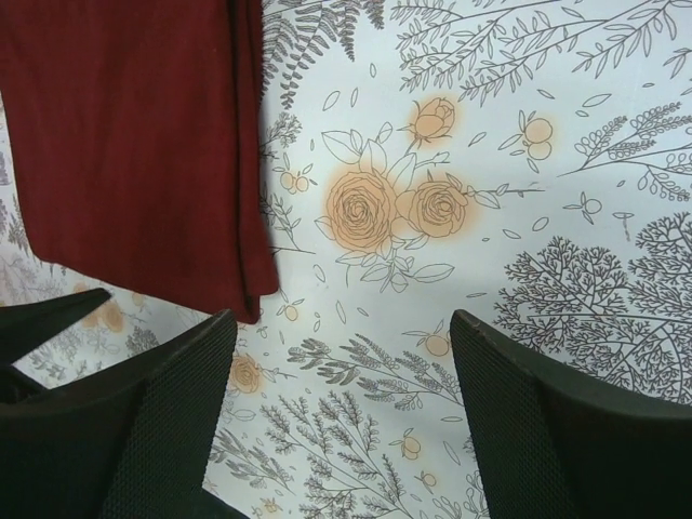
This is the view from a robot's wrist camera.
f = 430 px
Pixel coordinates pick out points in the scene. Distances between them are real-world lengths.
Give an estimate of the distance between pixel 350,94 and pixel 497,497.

about 0.179 m

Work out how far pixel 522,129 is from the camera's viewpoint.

about 0.173 m

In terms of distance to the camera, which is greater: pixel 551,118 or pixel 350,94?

pixel 350,94

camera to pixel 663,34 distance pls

about 0.145 m

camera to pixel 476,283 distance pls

about 0.194 m

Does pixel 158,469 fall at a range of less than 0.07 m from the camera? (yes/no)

no

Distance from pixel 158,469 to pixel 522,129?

about 0.171 m

